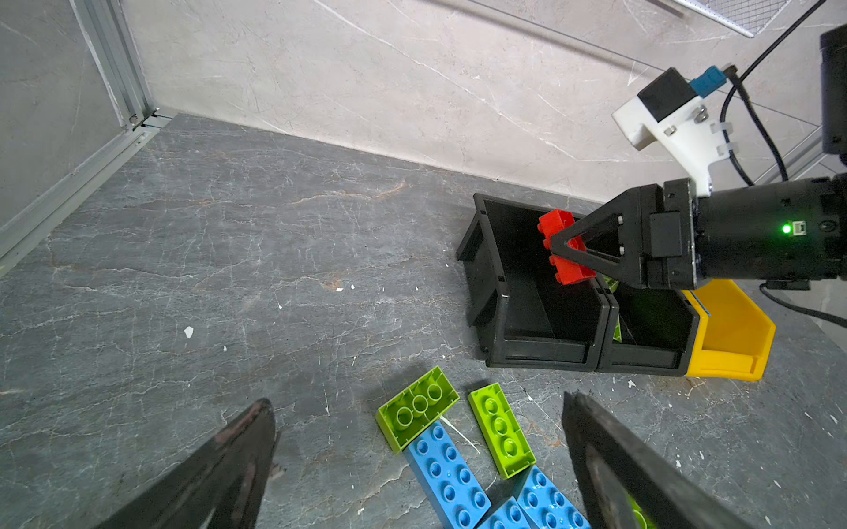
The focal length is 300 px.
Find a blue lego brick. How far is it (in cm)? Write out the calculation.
Location: (460, 502)
Endpoints: (425, 492), (467, 466)
Span in the image = sqrt((467 - 425)^2 + (492 - 466)^2) = 49 px
Physical span ≈ 3.4 cm
Distance from the camera = focal length * physical span / span in the image = 300 * 3.4 / 49 = 20.8 cm
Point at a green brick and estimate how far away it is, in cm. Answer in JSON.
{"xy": [510, 448], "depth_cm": 25.0}
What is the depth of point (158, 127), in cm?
40.9
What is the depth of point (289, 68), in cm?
44.4
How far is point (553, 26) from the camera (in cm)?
43.3
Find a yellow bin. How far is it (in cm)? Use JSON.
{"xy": [736, 331], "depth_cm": 37.9}
